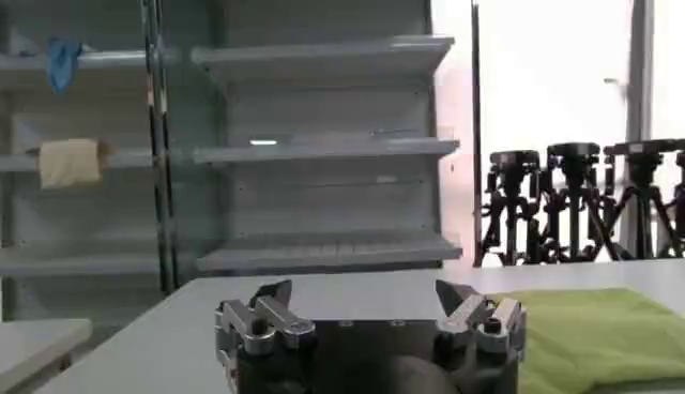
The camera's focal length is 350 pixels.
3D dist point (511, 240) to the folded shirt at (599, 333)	95 cm
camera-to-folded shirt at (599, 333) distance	39 cm
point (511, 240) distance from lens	129 cm
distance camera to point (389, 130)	155 cm
